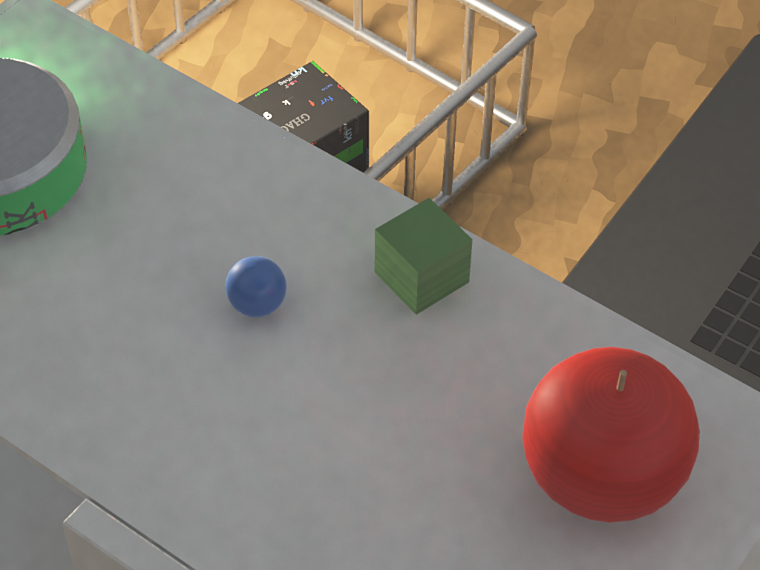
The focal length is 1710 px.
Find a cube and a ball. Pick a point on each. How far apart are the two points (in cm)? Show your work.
Cube: at (422, 255), depth ~ 71.1 cm
Ball: at (256, 286), depth ~ 70.8 cm
Gap in the image plane ~ 7.0 cm
Depth gap = 71.1 - 70.8 = 0.3 cm
Straight-line distance = sqrt(gap in the image plane**2 + depth gap**2) = sqrt(7.0**2 + 0.3**2) = 7.0 cm
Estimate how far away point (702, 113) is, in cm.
131.5
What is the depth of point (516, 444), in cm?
68.9
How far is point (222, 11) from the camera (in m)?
1.395
